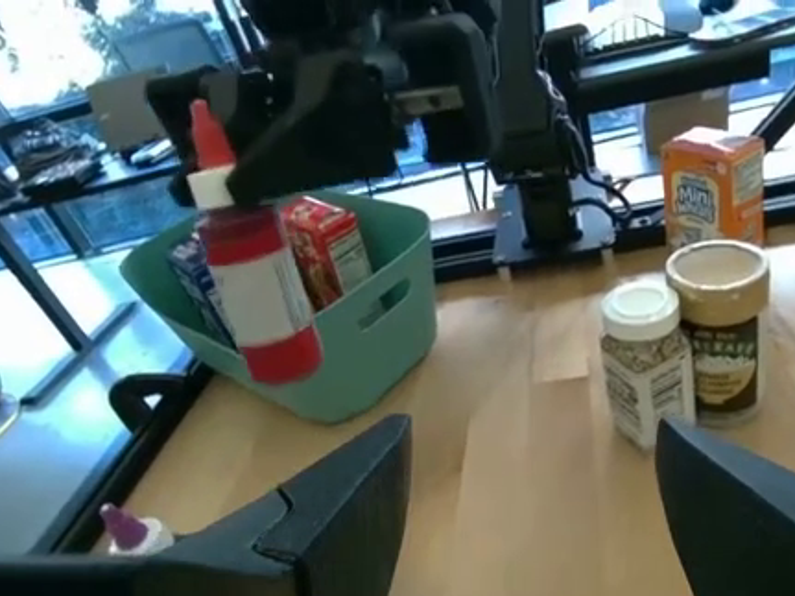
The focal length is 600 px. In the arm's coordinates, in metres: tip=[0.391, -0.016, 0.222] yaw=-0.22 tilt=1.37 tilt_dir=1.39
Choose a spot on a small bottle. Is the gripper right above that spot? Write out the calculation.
Small bottle: pixel (142, 536)
Where the gripper would land: below the picture
Gap right in the picture ≈ -0.214 m
Gap up in the picture ≈ 0.121 m
Picture right, in the arm's axes = (cos(yaw), sin(yaw)) = (cos(-0.22), sin(-0.22)) = (0.976, -0.218)
Picture up, in the arm's axes = (-sin(yaw), cos(yaw)) = (0.218, 0.976)
Move = gap right × picture right + gap up × picture up = -0.214 × (0.976, -0.218) + 0.121 × (0.218, 0.976) = (-0.182, 0.165) m
Goal = tip + move = (0.391, -0.016) + (-0.182, 0.165) = (0.209, 0.149) m
Distance to move = √((-0.182)² + 0.165²) = 0.246 m
Lined up (within 0.02 m)? 0.246 ≥ 0.02, so no
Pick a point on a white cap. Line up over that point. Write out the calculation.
White cap: pixel (642, 307)
Where the gripper would land: below the picture
Gap right in the picture ≈ 0.063 m
Gap up in the picture ≈ 0.222 m
Picture right, in the arm's axes = (cos(yaw), sin(yaw)) = (cos(-0.22), sin(-0.22)) = (0.976, -0.218)
Picture up, in the arm's axes = (-sin(yaw), cos(yaw)) = (0.218, 0.976)
Move = gap right × picture right + gap up × picture up = 0.063 × (0.976, -0.218) + 0.222 × (0.218, 0.976) = (0.110, 0.203) m
Goal = tip + move = (0.391, -0.016) + (0.110, 0.203) = (0.501, 0.187) m
Distance to move = √(0.110² + 0.203²) = 0.231 m
Lined up to begin with (within 0.02 m)? 0.231 ≥ 0.02, so no
